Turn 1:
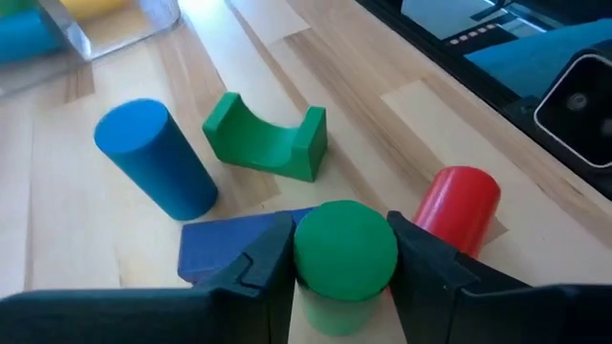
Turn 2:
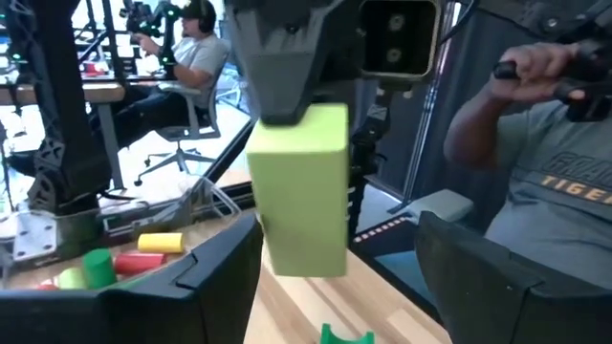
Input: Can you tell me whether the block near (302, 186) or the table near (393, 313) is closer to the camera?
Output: the block
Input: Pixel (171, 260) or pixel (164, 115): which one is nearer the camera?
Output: pixel (171, 260)
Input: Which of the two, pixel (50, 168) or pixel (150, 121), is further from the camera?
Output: pixel (150, 121)
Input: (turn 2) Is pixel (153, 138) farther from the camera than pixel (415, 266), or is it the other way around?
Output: pixel (153, 138)
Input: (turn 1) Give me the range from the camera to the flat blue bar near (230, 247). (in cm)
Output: approximately 13.8 centimeters
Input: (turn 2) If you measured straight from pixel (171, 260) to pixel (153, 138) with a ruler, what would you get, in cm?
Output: approximately 238.2 centimeters
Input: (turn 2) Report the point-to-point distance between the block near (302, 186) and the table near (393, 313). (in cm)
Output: approximately 38.4 centimeters
